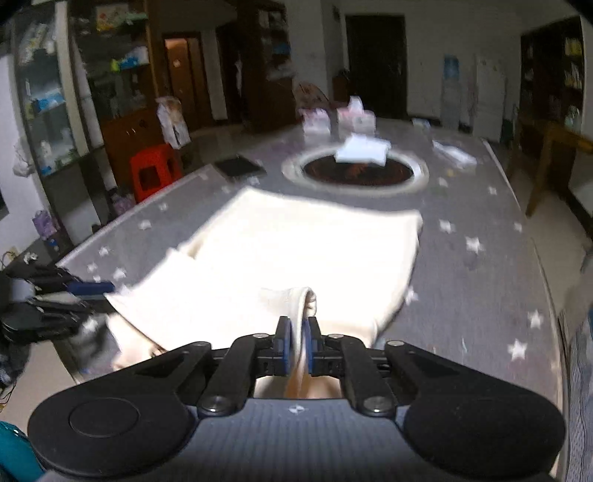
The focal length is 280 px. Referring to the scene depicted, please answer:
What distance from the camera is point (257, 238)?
345 millimetres

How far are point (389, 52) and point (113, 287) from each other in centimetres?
508.3

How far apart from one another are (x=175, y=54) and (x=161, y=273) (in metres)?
5.455

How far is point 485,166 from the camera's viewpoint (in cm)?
55.3

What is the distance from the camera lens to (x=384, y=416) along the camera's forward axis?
5.2 centimetres

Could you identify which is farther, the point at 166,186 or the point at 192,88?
the point at 192,88

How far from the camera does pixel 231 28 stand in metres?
3.449

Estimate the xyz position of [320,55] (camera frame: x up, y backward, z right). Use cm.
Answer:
(305.2, -335.7, 37.1)

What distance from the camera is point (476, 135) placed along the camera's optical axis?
333.3 centimetres

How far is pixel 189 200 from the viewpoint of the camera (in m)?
0.482

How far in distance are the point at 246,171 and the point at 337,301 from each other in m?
0.390

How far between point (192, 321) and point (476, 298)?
0.929 ft

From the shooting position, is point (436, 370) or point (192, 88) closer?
point (436, 370)

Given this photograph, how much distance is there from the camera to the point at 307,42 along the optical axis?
3.272m

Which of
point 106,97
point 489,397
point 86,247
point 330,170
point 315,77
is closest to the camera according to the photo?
point 489,397

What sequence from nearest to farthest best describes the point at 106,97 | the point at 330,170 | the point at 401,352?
the point at 401,352 → the point at 330,170 → the point at 106,97

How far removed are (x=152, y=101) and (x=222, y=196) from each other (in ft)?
7.260

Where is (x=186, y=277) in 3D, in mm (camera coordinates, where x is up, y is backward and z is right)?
(-22, -275, -116)

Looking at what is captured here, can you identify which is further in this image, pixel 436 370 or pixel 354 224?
pixel 354 224

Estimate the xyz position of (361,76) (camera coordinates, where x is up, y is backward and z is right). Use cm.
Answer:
(312.2, -395.7, 112.7)

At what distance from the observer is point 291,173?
0.541m

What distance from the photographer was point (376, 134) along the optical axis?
778 mm

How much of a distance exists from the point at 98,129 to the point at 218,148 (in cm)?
202.2
